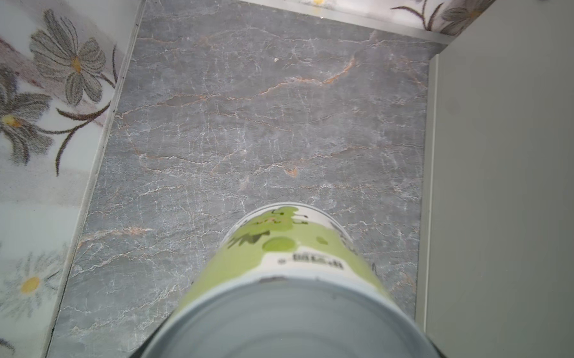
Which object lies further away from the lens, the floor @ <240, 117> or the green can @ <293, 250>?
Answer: The floor.
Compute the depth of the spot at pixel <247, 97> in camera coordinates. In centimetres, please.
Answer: 35 cm.
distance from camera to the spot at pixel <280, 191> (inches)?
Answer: 13 in.
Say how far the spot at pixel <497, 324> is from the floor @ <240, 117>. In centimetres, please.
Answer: 39 cm.
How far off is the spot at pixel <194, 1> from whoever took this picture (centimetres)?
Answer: 37 cm.
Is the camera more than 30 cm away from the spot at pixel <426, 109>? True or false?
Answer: True.
